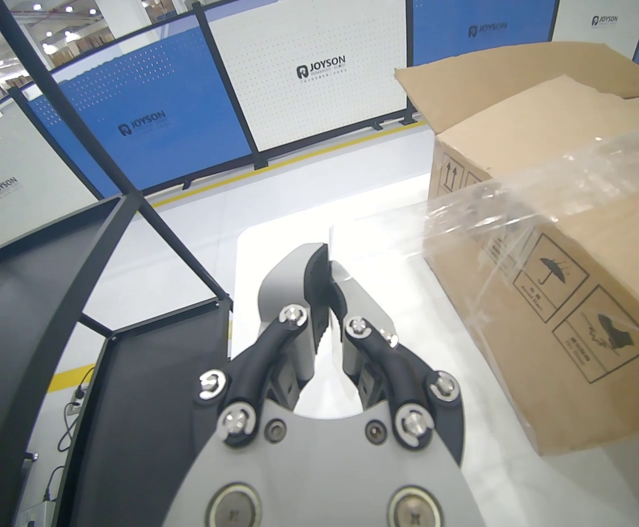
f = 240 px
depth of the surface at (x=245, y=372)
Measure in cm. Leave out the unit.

7.1

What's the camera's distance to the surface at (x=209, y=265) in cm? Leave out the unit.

144.4

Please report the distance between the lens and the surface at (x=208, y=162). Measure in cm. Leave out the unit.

218.9

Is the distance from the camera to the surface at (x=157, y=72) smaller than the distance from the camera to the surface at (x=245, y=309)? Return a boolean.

False

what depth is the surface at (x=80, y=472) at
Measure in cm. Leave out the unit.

44.4

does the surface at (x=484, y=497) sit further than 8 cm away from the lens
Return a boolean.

True

